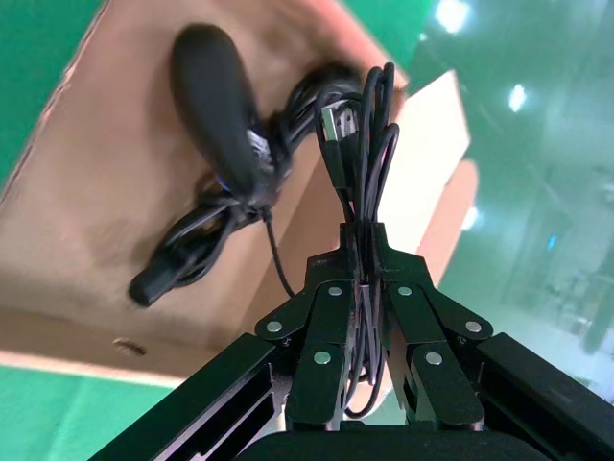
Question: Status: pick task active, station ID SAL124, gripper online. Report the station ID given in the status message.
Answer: The station ID is SAL124.

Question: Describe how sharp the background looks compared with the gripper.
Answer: Blurrier than the gripper

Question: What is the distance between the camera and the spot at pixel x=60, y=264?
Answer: 9.1 inches

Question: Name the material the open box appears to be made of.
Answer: Brown cardboard

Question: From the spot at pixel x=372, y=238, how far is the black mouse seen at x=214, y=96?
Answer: 5.6 inches

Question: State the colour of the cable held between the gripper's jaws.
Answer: The cable is black.

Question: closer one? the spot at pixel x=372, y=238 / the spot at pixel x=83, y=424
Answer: the spot at pixel x=372, y=238

